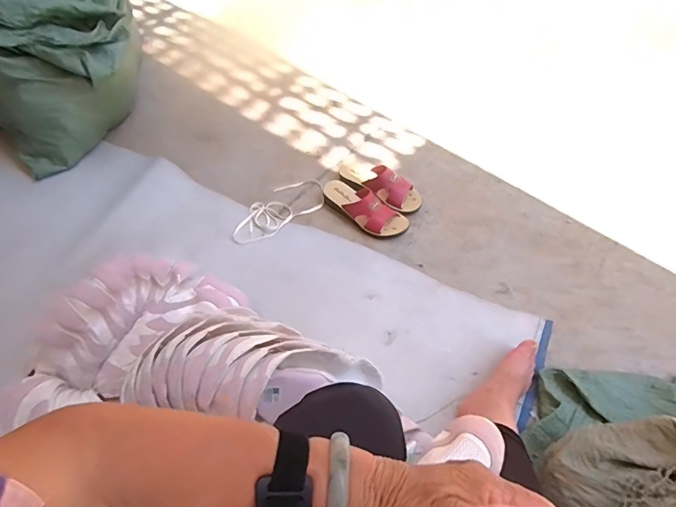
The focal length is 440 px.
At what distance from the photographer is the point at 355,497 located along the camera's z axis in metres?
0.281

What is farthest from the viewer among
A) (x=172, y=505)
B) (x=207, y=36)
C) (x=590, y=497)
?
(x=207, y=36)

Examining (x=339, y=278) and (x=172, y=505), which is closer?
(x=172, y=505)

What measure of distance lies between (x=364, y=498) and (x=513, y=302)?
2.497ft

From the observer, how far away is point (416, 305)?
36.58 inches

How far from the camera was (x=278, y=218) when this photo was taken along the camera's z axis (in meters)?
1.055

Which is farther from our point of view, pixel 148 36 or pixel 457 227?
pixel 148 36

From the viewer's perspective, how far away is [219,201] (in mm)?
1048

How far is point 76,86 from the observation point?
3.500 ft

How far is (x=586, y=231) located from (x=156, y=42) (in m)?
1.443

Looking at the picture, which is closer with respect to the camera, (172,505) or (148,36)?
(172,505)

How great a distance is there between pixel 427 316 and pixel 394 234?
20.9 cm

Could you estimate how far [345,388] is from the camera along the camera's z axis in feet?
1.655

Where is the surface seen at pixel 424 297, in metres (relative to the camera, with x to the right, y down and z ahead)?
(0.186, 0.095, 0.939)

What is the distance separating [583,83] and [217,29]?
1.424 meters

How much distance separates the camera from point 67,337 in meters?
0.722

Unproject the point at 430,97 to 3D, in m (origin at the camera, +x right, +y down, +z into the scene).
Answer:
(0.429, -0.730, 2.040)

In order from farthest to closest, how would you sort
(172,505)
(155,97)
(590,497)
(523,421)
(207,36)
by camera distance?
(207,36) > (155,97) > (523,421) > (590,497) > (172,505)

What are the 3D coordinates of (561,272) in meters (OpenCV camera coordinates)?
(0.495, 0.041, 0.970)

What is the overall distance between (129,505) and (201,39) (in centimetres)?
170.0

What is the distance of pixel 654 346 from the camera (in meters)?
0.889

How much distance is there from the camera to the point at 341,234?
103.6 cm

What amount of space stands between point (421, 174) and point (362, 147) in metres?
0.178
